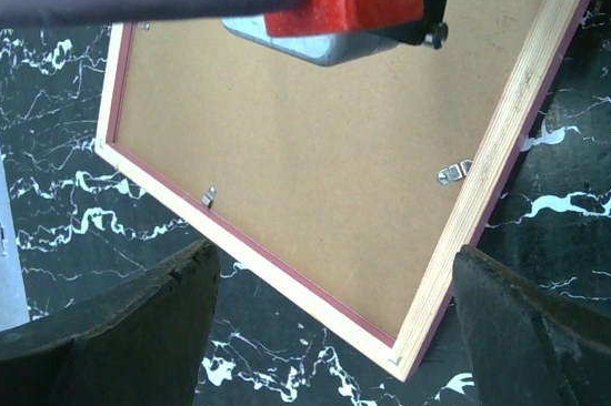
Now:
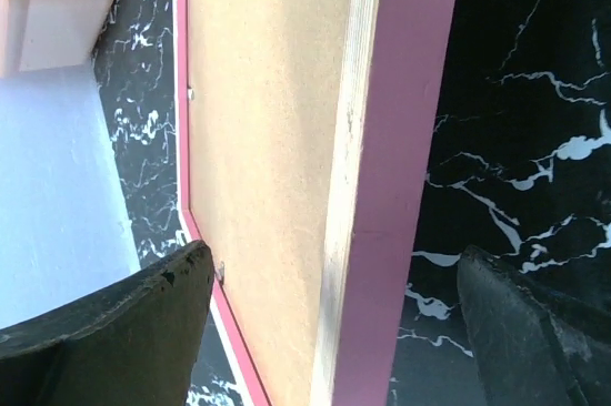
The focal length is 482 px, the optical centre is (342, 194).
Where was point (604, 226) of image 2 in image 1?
[531, 202]
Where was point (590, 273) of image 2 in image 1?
[514, 234]
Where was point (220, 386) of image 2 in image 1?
hidden
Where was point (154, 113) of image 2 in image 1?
[67, 43]
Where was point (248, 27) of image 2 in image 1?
out of view
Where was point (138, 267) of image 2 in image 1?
[6, 208]
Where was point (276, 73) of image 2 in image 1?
hidden
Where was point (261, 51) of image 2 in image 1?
hidden
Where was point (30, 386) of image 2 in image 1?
on the gripper
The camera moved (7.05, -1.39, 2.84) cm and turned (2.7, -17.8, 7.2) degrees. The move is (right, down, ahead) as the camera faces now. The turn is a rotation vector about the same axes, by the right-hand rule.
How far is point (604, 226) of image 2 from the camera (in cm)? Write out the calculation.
Same point in image 1: (531, 202)
Lens distortion: small
With the camera's turn undone = (531, 202) rotated by (-2.7, 17.8, -7.2) degrees = (736, 189)
Shift in x = 736 - 604 = 132 px
Pixels from centre = 736 - 342 = 394 px
Depth = (focal length * move right - pixels from centre * move ahead) / shift = (482 * 7.05 - 394 * 2.84) / 132 = (3398.1 - 1118.96) / 132 = 2279.14 / 132 = 17.3 cm
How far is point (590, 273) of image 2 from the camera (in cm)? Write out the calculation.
Same point in image 1: (514, 234)
Lens distortion: small
With the camera's turn undone = (514, 234) rotated by (-2.7, 17.8, -7.2) degrees = (718, 230)
Shift in x = 718 - 590 = 128 px
Pixels from centre = 718 - 342 = 376 px
Depth = (focal length * move right - pixels from centre * move ahead) / shift = (482 * 7.05 - 376 * 2.84) / 128 = (3398.1 - 1067.84) / 128 = 2330.26 / 128 = 18.2 cm
